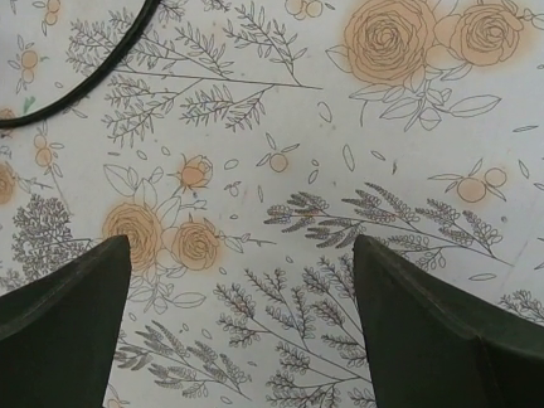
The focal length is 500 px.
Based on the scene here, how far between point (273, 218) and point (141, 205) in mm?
78

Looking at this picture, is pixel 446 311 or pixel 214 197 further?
pixel 214 197

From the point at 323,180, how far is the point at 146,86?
0.11m

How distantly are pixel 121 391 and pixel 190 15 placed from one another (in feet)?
0.71

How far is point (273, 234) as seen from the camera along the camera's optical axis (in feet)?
0.82

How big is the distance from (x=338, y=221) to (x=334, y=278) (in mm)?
28

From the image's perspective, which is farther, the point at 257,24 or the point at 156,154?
the point at 156,154

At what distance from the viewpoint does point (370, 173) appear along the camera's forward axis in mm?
233

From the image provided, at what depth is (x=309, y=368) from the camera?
25.2cm

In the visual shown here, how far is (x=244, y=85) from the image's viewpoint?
9.78 inches

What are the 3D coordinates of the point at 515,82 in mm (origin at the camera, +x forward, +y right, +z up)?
(210, 102, 51)

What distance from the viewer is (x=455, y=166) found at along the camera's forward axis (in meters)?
0.22

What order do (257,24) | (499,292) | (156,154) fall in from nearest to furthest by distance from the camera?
1. (499,292)
2. (257,24)
3. (156,154)

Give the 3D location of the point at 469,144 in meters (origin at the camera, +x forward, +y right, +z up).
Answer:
(0.218, 0.085, 0.026)

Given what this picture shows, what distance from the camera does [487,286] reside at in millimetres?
221

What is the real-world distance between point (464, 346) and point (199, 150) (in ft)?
0.66

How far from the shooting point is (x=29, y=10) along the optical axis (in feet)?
0.94

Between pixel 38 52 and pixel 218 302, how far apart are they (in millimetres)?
185

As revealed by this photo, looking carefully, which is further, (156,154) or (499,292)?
(156,154)

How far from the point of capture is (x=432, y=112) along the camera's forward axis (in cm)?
22.2

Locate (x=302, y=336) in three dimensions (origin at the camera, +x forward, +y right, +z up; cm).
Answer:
(25.1, 1.5, -6.6)

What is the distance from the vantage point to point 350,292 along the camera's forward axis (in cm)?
24.1

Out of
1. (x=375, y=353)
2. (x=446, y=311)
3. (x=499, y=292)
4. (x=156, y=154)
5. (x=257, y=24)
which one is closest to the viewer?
(x=446, y=311)
